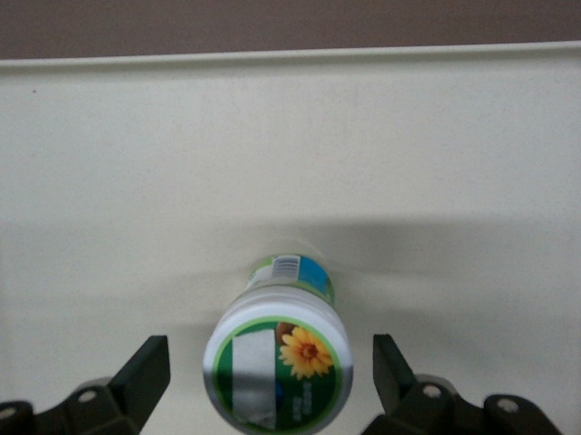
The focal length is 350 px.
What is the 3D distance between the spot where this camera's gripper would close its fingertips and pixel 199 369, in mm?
87

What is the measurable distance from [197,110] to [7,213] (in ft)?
0.427

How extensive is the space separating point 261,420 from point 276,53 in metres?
0.173

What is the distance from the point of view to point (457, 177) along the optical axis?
195 mm

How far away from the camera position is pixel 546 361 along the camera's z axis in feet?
0.679

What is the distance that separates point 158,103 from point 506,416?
0.203 meters

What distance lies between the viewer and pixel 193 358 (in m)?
0.214

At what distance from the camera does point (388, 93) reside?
0.190 metres

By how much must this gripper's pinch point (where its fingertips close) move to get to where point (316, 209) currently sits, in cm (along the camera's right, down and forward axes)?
(2.2, -5.8, 4.5)

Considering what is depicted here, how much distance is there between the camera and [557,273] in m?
0.200

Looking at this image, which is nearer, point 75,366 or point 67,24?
point 67,24

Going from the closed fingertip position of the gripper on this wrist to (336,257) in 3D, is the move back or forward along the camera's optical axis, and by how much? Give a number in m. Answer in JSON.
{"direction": "forward", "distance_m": 0.048}

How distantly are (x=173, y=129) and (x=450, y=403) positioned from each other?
181 mm

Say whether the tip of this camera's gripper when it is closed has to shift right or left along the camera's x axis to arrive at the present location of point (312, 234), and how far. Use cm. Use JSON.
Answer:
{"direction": "right", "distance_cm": 2.0}

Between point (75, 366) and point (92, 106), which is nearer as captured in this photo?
point (92, 106)

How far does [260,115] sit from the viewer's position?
0.637 feet

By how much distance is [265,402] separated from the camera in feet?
0.406

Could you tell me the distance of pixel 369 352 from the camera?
21.0 cm

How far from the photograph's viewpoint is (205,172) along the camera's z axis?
0.653ft

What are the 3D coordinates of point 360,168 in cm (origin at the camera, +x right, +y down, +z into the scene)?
(3.7, -2.8, 19.6)

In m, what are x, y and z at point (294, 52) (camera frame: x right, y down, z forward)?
(0.000, -0.089, 0.187)

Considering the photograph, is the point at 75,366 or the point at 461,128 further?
the point at 75,366

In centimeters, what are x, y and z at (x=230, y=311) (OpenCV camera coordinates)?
(-2.4, 3.5, 12.9)

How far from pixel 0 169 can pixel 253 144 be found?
0.491 ft

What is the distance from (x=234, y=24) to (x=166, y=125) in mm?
67
